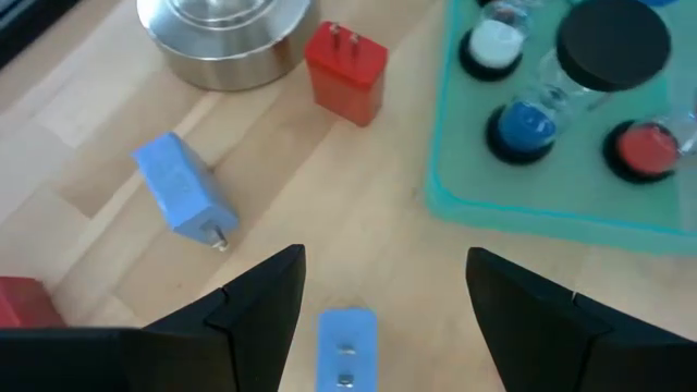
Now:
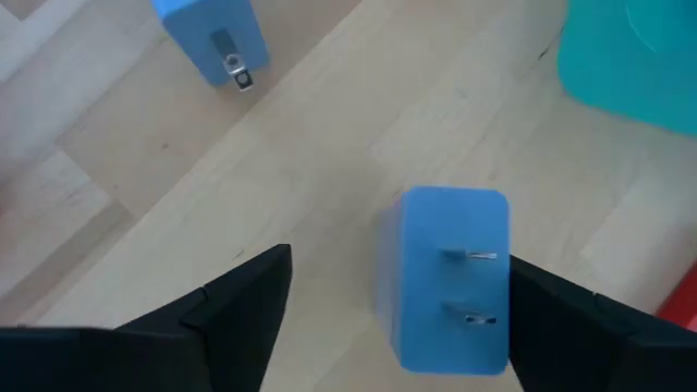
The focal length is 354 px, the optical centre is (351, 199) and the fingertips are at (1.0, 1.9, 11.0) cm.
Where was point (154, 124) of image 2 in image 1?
[171, 273]
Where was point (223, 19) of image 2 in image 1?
[210, 214]
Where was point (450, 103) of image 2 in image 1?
[357, 234]
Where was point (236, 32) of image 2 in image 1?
[216, 219]
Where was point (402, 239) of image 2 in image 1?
[319, 341]
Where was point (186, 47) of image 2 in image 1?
[187, 235]
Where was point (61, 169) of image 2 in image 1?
[116, 307]
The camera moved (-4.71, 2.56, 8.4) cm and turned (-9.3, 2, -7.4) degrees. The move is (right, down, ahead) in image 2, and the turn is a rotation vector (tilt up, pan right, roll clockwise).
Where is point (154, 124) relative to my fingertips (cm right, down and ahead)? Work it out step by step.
In image 1: (171, 273)
Lens distortion: small
Corrected for the turn = (171, 273) rotated by (9.3, -2, 7.4) degrees = (154, 191)
Shift in y = 191 − 124 = 67 px
Pixels from centre = 191 − 199 = -8 px
Depth = (focal length × move down − pixels from centre × move ahead) / shift = (354 × 2.56 − (-8) × 8.4) / 67 = (906.24 − (-67.2)) / 67 = 973.44 / 67 = 14.5 cm
Right of the camera = (x − centre x) × depth / focal length = (154 − 351) × 14.5 / 354 = -8.1 cm
Down from the camera = (y − centre y) × depth / focal length = (124 − 199) × 14.5 / 354 = -3.1 cm
Offset = (right, down, depth) − fingertips = (-8.1, -3.1, 14.5) − (1.0, 1.9, 11.0) = (-9.1, -5.0, 3.5) cm
Is that point where the fingertips would close? no
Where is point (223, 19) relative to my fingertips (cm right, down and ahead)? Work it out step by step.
In image 1: (210, 214)
Lens distortion: small
Corrected for the turn = (210, 214) rotated by (9.3, -2, 7.4) degrees = (197, 137)
Shift in y = 137 − 19 = 118 px
Pixels from centre = 137 − 199 = -62 px
Depth = (focal length × move down − pixels from centre × move ahead) / shift = (354 × 2.56 − (-62) × 8.4) / 118 = (906.24 − (-520.8)) / 118 = 1427.04 / 118 = 12.1 cm
Right of the camera = (x − centre x) × depth / focal length = (223 − 351) × 12.1 / 354 = -4.4 cm
Down from the camera = (y − centre y) × depth / focal length = (19 − 199) × 12.1 / 354 = -6.2 cm
Offset = (right, down, depth) − fingertips = (-4.4, -6.2, 12.1) − (1.0, 1.9, 11.0) = (-5.4, -8.1, 1.1) cm
Is that point where the fingertips would close? no
